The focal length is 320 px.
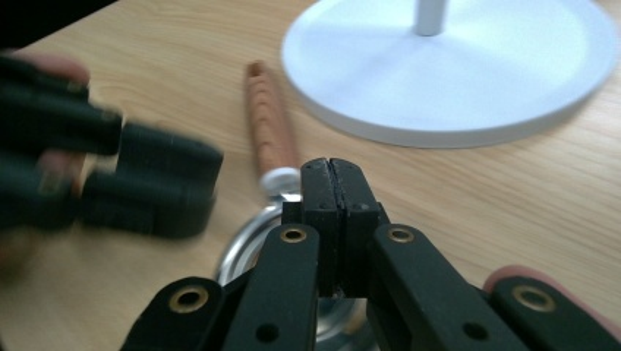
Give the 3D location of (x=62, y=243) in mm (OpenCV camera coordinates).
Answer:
(-129, 36, 165)

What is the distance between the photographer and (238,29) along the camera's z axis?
0.946 feet

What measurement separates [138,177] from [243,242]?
4.9 cm

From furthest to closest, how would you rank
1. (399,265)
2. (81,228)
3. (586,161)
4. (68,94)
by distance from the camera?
(81,228)
(586,161)
(68,94)
(399,265)

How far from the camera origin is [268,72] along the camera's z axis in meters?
0.223

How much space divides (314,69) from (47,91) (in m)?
0.142

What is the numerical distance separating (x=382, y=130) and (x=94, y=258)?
0.159m

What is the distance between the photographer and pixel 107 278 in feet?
0.483

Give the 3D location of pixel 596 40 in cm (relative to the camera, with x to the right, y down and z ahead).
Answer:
(16.7, -7.9, 18.5)

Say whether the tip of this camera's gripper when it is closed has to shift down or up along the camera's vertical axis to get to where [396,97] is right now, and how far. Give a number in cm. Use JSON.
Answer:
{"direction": "up", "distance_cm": 5.1}

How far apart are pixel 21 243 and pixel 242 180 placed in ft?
0.401

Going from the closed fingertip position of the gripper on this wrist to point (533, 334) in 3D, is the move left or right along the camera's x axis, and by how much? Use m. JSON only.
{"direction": "right", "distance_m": 0.026}

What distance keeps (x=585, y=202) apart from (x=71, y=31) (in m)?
0.479

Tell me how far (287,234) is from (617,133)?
0.178 metres

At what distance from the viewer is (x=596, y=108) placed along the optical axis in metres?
0.166

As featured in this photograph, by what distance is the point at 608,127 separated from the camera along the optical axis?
157 mm

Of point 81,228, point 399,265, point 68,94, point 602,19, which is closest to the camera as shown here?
point 399,265

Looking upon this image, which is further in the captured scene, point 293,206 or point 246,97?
point 246,97

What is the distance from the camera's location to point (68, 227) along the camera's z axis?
98 millimetres

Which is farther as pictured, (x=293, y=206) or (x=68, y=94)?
(x=68, y=94)

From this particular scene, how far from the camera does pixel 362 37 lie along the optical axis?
0.748 feet

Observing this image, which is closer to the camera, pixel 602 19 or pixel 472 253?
pixel 472 253

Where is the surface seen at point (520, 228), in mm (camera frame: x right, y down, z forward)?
(88, 22, 132)

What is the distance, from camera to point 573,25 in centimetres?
19.7

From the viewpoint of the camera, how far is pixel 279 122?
0.182 m

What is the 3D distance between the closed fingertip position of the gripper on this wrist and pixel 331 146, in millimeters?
69

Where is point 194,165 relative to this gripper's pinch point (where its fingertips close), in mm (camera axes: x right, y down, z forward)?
(-55, -10, 14)
